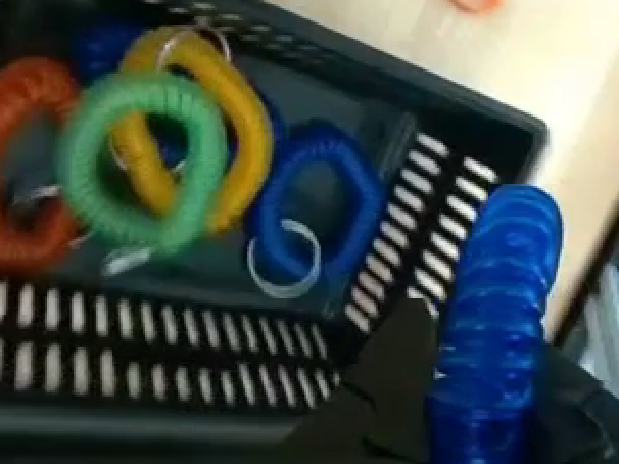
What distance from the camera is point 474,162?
0.20 meters

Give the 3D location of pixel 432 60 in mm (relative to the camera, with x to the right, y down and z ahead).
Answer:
(42, -58, 218)

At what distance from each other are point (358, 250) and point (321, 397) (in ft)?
0.17

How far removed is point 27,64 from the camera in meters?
0.16

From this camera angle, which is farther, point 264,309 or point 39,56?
point 264,309

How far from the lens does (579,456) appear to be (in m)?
0.06

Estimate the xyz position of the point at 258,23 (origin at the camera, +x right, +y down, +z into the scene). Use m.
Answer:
(-0.011, -0.046, 0.146)

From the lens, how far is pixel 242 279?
8.70 inches

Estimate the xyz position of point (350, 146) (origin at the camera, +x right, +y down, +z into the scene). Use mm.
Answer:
(14, -27, 210)

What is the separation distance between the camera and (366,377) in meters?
0.08

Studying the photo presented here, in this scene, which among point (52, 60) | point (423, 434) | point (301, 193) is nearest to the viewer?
point (423, 434)

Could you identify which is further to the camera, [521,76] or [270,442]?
[521,76]

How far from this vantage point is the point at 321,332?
0.23 meters

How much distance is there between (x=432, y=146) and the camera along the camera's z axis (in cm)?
21.2

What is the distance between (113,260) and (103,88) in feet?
0.20

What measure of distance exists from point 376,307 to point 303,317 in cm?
2.6

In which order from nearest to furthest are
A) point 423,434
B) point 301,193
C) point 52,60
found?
point 423,434, point 52,60, point 301,193

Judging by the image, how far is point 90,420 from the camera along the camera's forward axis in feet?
0.55

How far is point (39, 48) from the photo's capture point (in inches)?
6.74

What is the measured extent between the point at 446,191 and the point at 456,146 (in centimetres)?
1.5

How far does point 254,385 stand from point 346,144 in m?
0.08

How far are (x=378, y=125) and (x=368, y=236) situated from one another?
3.8cm

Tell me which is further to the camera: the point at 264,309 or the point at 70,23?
the point at 264,309
